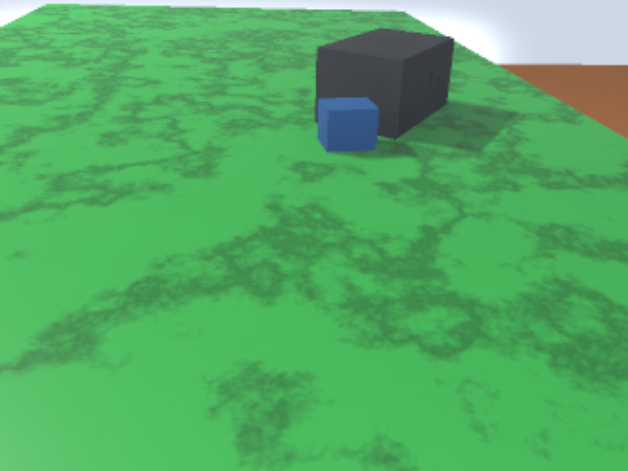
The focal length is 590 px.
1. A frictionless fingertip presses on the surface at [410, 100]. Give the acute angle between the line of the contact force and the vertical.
90°
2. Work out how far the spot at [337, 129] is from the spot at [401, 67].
6 cm
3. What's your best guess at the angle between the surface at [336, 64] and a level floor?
90°
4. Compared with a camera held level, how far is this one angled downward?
29°
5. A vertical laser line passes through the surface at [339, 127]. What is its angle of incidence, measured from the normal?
90°
